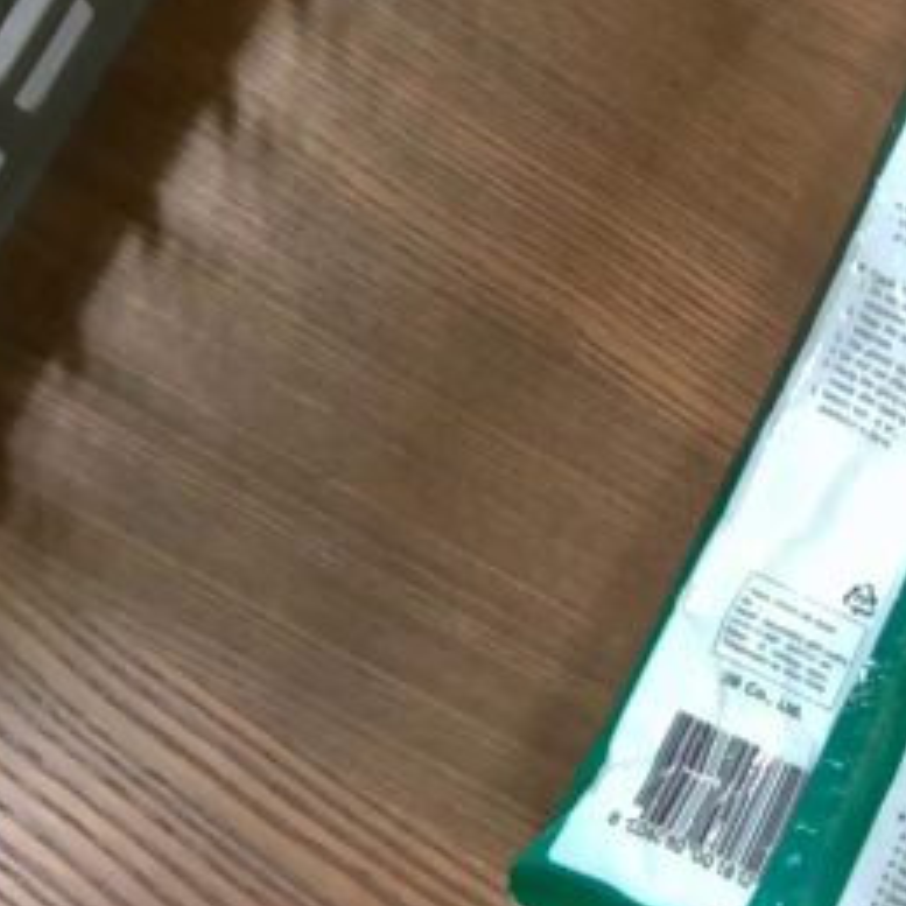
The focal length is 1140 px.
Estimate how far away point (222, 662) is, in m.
0.28
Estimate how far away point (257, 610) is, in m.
0.28
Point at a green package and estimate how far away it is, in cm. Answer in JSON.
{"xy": [834, 841], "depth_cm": 27.0}
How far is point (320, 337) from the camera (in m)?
0.29
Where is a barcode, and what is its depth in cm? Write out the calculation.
Position in the image: (718, 792)
Edges: (652, 770), (782, 831)
Size in pixels = sqrt((782 - 652)^2 + (831 - 770)^2) = 144 px
True size: about 3.5 cm
Distance from the camera = focal length * true size / size in pixels = 1140 * 3.5 / 144 = 27.7 cm
